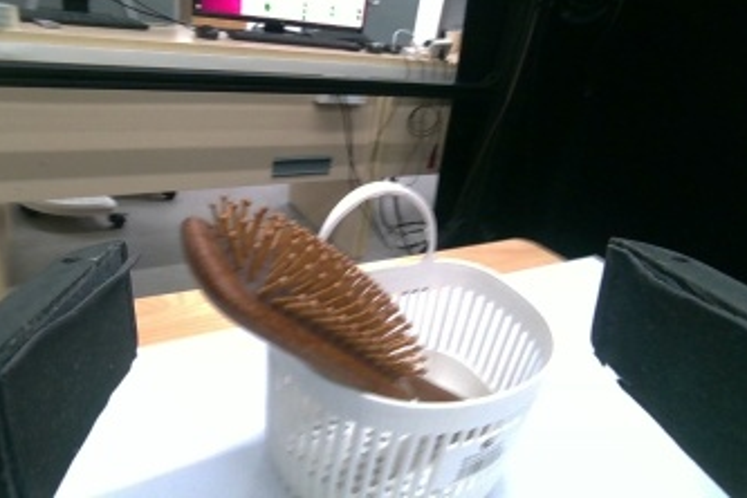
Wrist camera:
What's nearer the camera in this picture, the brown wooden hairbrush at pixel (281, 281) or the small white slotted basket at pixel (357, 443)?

the brown wooden hairbrush

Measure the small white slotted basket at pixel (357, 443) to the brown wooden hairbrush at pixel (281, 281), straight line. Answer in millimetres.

about 91 mm

